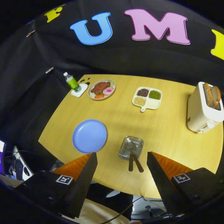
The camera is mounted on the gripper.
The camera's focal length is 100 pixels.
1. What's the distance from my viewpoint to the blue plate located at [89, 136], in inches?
19.8 inches.
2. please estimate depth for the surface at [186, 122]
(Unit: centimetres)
39.0 centimetres.
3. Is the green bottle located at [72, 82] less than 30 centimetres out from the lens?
No.
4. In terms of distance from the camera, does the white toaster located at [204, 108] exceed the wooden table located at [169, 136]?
No.
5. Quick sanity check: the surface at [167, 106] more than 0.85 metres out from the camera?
No.
